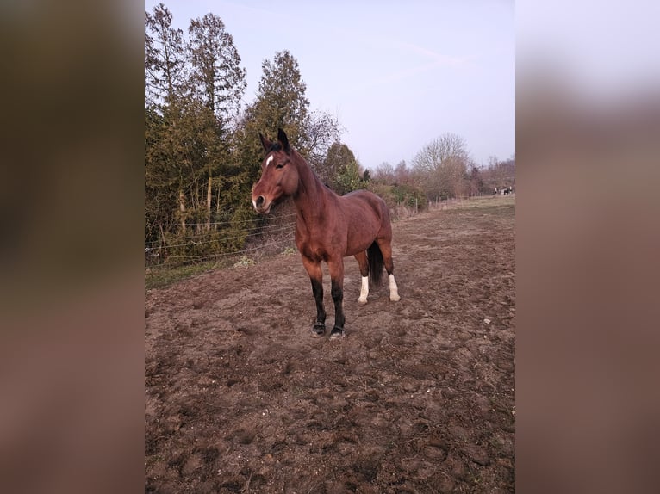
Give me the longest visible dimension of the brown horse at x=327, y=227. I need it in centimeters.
240.0 centimeters
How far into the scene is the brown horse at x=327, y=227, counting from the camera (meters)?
3.886 meters
